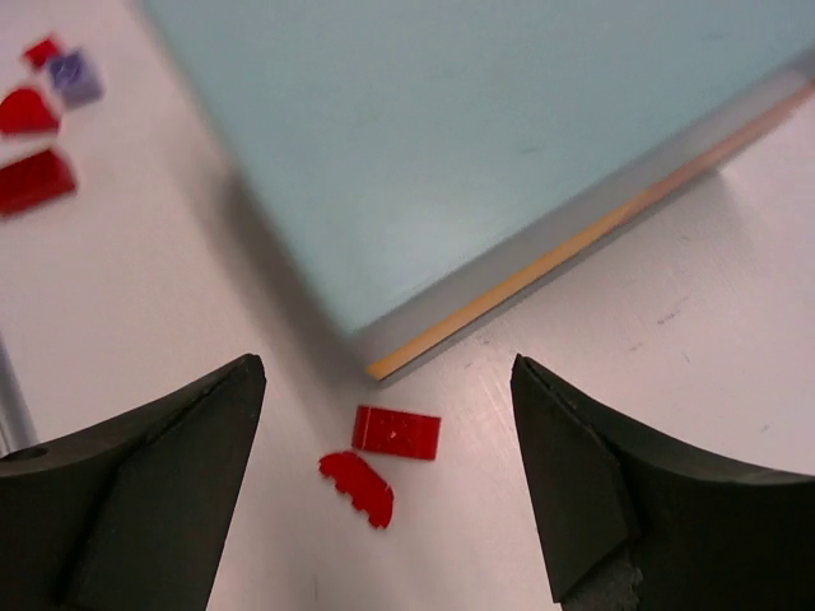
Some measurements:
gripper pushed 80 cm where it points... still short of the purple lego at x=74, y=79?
No
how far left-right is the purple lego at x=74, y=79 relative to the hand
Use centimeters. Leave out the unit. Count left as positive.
28
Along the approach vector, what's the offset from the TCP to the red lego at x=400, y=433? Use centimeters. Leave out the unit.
8
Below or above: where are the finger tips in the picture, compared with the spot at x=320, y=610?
Above
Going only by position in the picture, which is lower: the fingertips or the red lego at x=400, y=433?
The red lego at x=400, y=433
